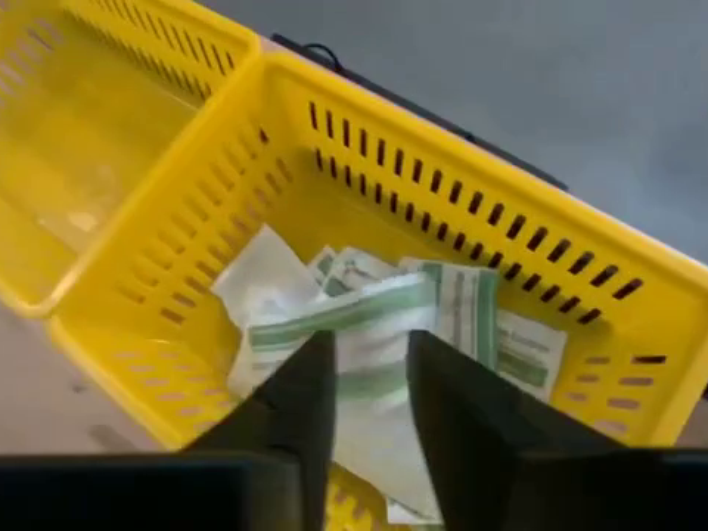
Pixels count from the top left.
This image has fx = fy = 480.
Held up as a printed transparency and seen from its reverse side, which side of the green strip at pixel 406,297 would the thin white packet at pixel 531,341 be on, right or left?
left
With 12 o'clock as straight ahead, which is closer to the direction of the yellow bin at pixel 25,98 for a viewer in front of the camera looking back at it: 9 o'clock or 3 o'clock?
3 o'clock
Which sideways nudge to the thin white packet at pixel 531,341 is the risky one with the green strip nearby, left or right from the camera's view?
left
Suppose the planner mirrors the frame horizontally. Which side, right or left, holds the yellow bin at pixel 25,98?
right
